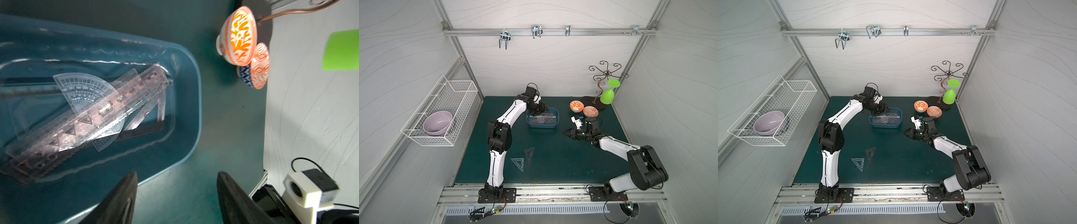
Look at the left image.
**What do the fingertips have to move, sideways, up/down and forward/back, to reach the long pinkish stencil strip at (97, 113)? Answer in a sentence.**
To bring the fingertips to the long pinkish stencil strip at (97, 113), the gripper must move 10.5 centimeters left, 0.8 centimeters up and 8.1 centimeters forward.

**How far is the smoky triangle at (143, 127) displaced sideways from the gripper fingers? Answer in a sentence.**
With respect to the gripper tips, the lateral displacement of the smoky triangle at (143, 127) is 5.9 centimeters left.

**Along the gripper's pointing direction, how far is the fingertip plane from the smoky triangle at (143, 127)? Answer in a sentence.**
The along-axis distance from the fingertips to the smoky triangle at (143, 127) works out to 11.6 centimeters.

